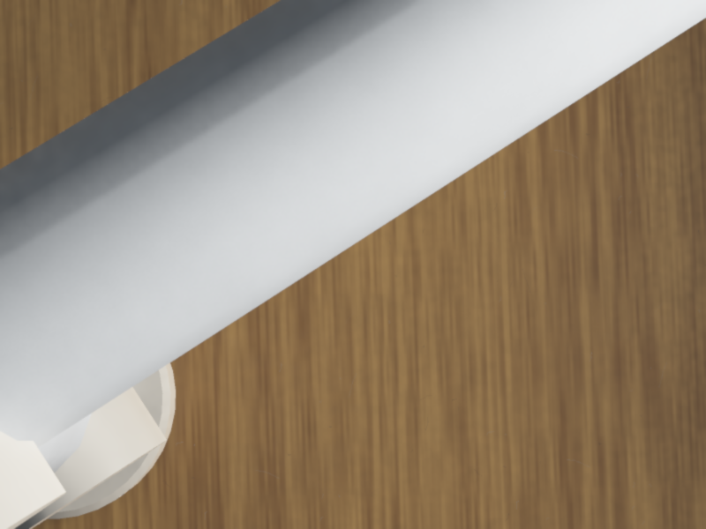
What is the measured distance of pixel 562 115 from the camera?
38.27 inches

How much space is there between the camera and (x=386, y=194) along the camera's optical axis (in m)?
0.508

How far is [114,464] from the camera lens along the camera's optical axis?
2.681 ft

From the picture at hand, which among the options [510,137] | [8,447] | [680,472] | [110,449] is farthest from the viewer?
[680,472]

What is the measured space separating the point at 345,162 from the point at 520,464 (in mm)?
501

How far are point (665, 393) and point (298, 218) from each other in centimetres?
51.8

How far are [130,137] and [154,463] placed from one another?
1.647ft

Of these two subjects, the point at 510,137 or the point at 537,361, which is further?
the point at 537,361

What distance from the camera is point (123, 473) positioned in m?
0.928

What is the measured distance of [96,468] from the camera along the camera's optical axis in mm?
813

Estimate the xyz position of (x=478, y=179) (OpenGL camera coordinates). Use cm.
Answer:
(7.3, 5.0, -97.0)

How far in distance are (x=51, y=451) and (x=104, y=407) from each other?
0.111 meters

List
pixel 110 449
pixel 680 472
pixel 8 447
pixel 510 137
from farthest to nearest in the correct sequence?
pixel 680 472, pixel 110 449, pixel 510 137, pixel 8 447

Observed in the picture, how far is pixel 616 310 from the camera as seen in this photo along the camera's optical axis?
967 millimetres

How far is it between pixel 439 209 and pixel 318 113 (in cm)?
48.3

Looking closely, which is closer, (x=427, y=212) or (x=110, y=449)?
(x=110, y=449)

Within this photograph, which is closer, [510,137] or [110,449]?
[510,137]

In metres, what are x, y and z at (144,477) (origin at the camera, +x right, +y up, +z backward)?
(-0.121, -0.123, -0.962)

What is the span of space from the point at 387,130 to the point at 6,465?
14.8cm

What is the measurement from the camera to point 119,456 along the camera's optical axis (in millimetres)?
820

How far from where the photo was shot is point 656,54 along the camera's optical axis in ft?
3.194

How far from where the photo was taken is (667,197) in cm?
97.0

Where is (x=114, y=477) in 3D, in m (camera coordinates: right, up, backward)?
(-0.133, -0.119, -0.928)
